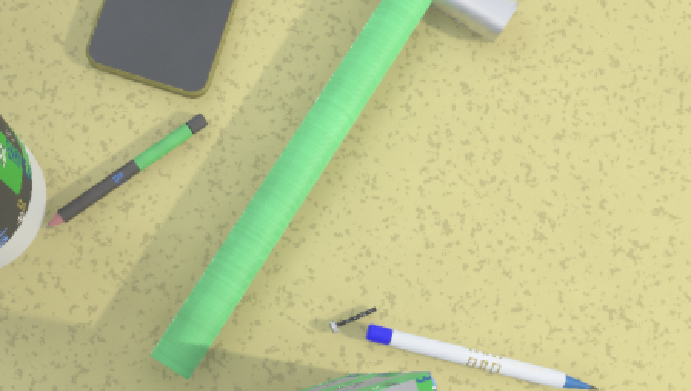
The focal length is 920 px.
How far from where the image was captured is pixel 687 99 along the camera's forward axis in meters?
0.572

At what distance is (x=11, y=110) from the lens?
0.516m

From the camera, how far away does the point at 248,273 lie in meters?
0.495

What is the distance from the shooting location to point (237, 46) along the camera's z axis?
542 millimetres

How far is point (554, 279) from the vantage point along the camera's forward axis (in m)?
0.540

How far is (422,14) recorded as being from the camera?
544 mm
